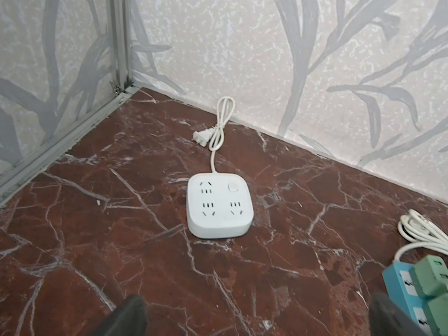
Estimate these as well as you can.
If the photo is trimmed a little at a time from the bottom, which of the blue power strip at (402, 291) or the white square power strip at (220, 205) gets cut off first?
the blue power strip

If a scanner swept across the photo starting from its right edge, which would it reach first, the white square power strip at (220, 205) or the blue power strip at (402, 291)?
the blue power strip

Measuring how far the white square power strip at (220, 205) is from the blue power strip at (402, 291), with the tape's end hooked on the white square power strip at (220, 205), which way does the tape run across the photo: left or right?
right

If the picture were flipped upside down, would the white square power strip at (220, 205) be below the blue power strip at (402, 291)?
yes

